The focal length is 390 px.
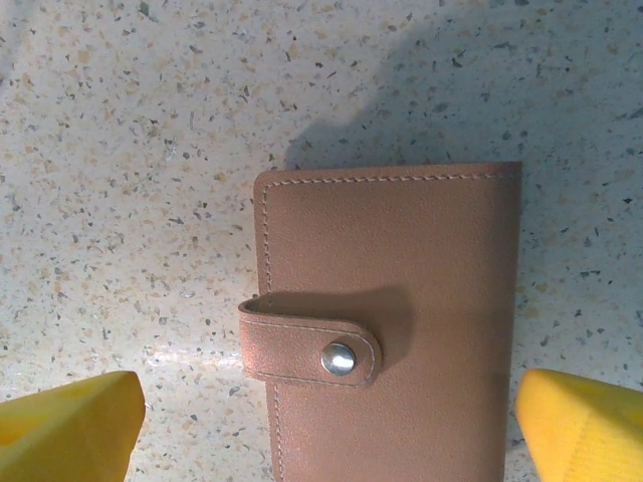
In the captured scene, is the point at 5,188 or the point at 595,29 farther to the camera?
the point at 5,188

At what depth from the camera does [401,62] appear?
0.378 ft

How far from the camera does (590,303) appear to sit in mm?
119

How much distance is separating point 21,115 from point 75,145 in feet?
0.07

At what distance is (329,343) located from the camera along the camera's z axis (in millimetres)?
110

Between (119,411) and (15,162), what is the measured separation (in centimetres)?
11.2

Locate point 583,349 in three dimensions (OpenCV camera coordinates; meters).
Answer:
(0.082, 0.033, 0.122)

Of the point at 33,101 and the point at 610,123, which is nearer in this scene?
the point at 610,123

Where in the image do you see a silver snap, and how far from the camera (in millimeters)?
[339, 357], 109 millimeters

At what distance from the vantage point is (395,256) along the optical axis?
10.6 cm

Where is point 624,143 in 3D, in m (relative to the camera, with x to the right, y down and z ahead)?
(0.085, -0.029, 0.110)

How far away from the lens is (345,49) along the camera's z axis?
0.12 meters

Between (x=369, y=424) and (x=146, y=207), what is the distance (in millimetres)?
103

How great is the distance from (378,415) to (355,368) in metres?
0.02

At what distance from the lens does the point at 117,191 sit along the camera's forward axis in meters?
0.14

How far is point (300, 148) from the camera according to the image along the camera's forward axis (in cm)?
12.5

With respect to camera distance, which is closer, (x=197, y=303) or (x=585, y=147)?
(x=585, y=147)

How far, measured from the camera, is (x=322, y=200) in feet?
0.35
